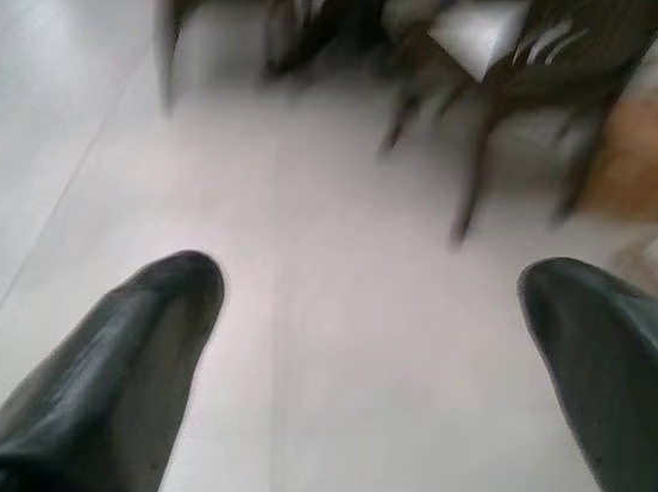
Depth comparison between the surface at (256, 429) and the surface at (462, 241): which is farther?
the surface at (462, 241)
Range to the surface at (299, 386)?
89.3 centimeters
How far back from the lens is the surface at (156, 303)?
7.5 centimeters
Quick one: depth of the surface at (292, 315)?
97.9 centimeters
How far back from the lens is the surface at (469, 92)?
96.1 centimeters
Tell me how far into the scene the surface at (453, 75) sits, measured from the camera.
99.1 centimeters
